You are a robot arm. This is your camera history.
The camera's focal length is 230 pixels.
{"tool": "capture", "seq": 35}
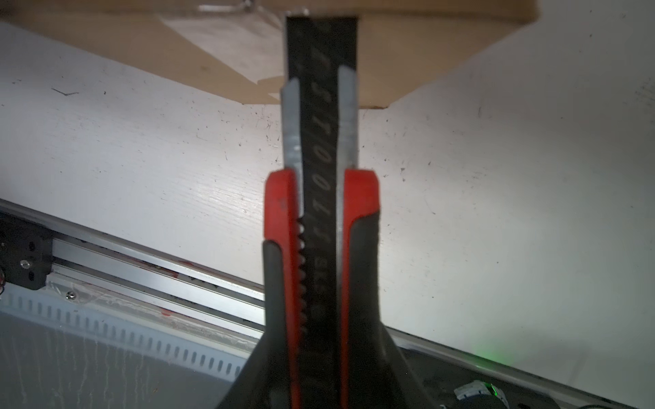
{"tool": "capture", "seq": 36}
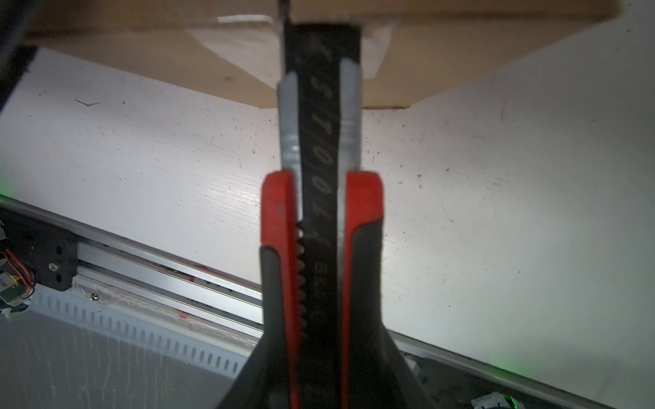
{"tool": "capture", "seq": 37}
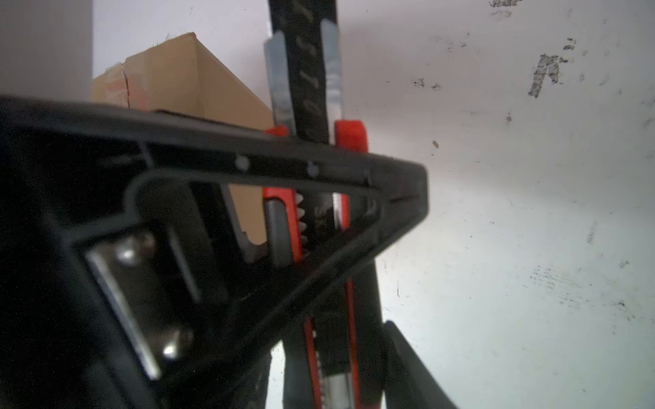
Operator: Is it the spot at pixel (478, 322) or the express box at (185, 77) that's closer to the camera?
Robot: The express box at (185, 77) is nearer the lens.
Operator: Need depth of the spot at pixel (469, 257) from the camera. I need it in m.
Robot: Roughly 0.25 m.
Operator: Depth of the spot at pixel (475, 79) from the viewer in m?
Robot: The depth is 0.26 m.
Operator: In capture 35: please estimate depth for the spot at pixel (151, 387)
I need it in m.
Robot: Maybe 0.29 m.
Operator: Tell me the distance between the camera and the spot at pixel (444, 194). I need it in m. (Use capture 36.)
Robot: Looks like 0.22 m.
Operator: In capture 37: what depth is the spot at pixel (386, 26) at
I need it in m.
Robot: 0.30 m.
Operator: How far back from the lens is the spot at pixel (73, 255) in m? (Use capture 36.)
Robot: Approximately 0.26 m.
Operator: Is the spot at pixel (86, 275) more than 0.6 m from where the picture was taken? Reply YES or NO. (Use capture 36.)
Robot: NO
